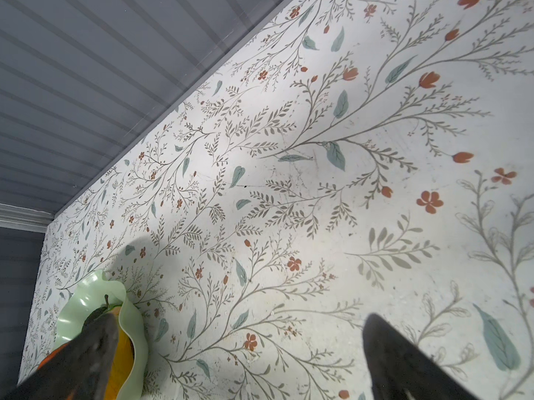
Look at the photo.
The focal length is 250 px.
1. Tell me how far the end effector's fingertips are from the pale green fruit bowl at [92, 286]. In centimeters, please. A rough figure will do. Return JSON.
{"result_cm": 38}
